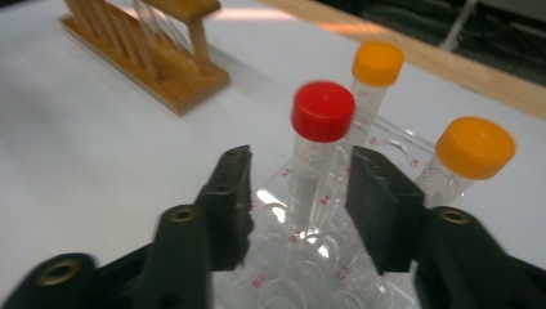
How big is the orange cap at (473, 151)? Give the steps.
True size ~ 2.1 cm
Endpoints: (457, 173), (493, 124)
Size in pixels = sqrt((493 - 457)**2 + (173 - 124)**2) = 61 px
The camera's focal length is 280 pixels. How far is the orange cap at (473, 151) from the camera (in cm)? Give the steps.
Distance from the camera = focal length * true size / size in pixels = 280 * 2.1 / 61 = 9.6 cm
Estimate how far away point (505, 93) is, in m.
0.324
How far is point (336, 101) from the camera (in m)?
0.091
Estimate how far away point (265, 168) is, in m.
0.230
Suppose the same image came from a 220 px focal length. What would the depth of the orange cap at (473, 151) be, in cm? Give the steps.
Distance from the camera = focal length * true size / size in pixels = 220 * 2.1 / 61 = 7.6 cm
